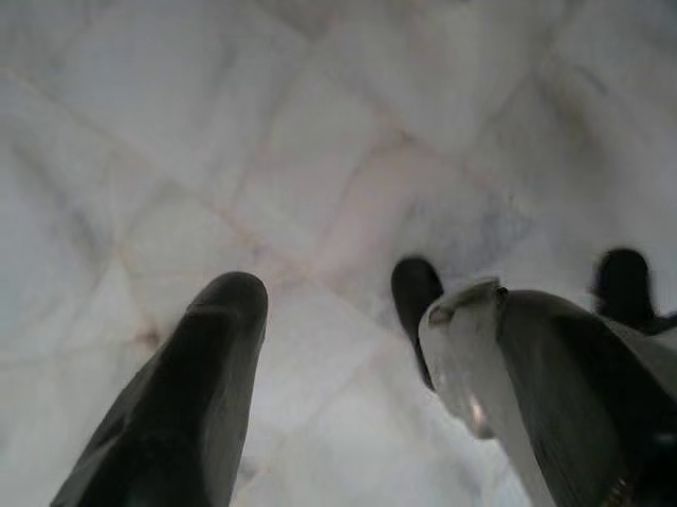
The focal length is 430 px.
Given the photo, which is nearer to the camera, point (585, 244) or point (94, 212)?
point (585, 244)

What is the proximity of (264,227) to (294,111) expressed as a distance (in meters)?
0.181

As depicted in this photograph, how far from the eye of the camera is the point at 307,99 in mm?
637

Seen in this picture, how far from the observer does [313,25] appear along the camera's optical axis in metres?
0.630

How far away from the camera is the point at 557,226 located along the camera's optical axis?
24.12 inches

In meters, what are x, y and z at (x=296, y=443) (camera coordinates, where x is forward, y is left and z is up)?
(0.662, 0.069, -0.295)

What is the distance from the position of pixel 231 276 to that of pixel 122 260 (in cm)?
65.6

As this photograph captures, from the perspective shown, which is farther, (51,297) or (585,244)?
(51,297)

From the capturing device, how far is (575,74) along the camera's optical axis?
600 millimetres

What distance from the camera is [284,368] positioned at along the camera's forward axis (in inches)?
25.93

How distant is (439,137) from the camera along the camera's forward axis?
621mm

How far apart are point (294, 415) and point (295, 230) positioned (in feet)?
0.940

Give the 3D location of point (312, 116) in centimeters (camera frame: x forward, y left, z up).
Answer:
(63.8, 4.2, 20.6)

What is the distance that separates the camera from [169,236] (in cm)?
66.6

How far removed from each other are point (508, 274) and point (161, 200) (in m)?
0.539

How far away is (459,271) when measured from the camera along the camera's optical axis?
0.629 meters

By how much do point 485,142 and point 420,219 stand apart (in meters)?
0.145

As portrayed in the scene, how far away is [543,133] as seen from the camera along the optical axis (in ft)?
1.995

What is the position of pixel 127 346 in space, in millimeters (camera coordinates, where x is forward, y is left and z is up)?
(681, 342, -150)

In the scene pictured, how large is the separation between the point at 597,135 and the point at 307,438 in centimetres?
62.2

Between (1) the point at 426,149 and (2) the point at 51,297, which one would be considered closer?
(1) the point at 426,149
